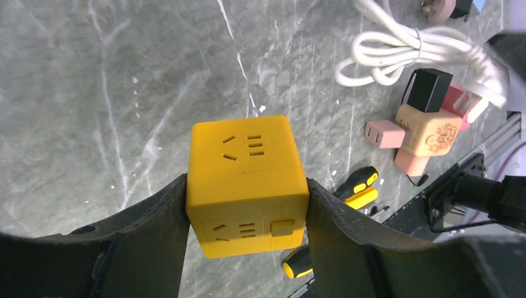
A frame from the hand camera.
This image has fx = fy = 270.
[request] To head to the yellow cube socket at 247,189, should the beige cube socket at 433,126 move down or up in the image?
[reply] down
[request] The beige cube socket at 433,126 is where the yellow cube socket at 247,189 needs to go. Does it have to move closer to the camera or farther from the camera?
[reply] farther
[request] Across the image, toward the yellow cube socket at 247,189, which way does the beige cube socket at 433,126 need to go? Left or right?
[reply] left
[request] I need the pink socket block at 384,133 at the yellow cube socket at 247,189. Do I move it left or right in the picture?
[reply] left
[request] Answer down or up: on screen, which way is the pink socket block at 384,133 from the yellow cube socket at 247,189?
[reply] up
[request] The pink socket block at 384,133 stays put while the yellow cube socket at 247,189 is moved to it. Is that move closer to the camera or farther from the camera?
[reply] farther
